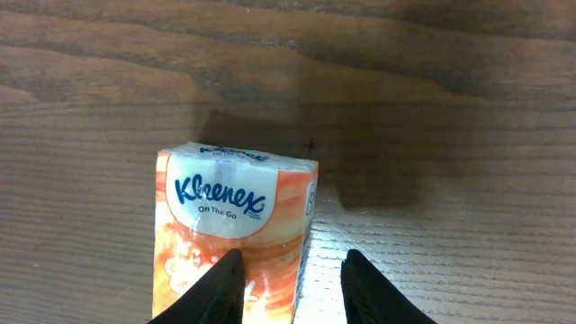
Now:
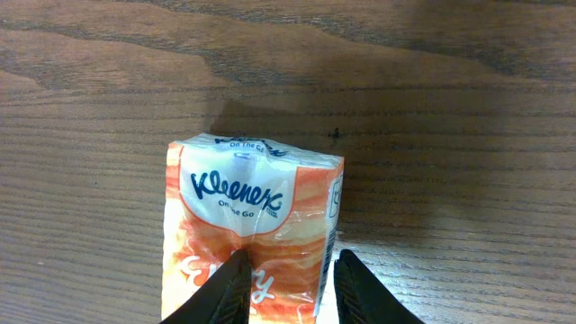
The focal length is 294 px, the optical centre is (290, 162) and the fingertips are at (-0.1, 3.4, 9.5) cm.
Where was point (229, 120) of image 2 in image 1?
[214, 130]
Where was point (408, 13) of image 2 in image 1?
[371, 38]
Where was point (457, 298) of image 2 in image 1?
[418, 288]
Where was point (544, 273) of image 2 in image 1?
[490, 264]
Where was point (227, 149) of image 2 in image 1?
[210, 157]
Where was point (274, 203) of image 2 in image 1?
[257, 206]
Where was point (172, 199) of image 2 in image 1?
[160, 202]
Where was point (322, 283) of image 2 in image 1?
[300, 276]
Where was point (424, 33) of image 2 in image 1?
[386, 57]
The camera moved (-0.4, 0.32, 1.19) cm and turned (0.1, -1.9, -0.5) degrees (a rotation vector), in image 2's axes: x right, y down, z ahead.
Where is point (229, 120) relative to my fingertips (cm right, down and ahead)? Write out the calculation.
In image 1: (214, 130)
Lens distortion: small, but there's too little parallax to triangulate reliably
Depth ~ 10.9 cm
Right of the camera = (x - centre x) * depth / focal length = (229 - 290) * 10.9 / 294 = -2.3 cm
Down from the camera = (y - centre y) * depth / focal length = (120 - 162) * 10.9 / 294 = -1.6 cm
Offset = (right, down, depth) - fingertips = (-2.3, -1.6, 10.9) - (-0.1, 3.4, 9.5) = (-2.2, -5.0, 1.4) cm
Would the fingertips close on that exact spot? no
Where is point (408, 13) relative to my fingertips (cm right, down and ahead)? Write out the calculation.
In image 1: (371, 38)
Lens distortion: small
With the camera's turn undone = (371, 38) rotated by (-0.1, 1.9, 0.5) degrees = (383, 38)
Disparity in x = 383 - 408 = -25 px
Pixels from centre = 383 - 290 = 93 px
Depth = (focal length * move right - pixels from centre * move ahead) / disparity = (294 * (-0.4) - 93 * 1.19) / (-25) = (-117.6 - 110.67) / (-25) = -228.27 / (-25) = 9.1 cm
Right of the camera = (x - centre x) * depth / focal length = (408 - 290) * 9.1 / 294 = 3.7 cm
Down from the camera = (y - centre y) * depth / focal length = (13 - 162) * 9.1 / 294 = -4.6 cm
Offset = (right, down, depth) - fingertips = (3.7, -4.6, 9.1) - (-0.1, 3.4, 9.5) = (3.8, -8.0, -0.4) cm
Would the fingertips close on that exact spot? no
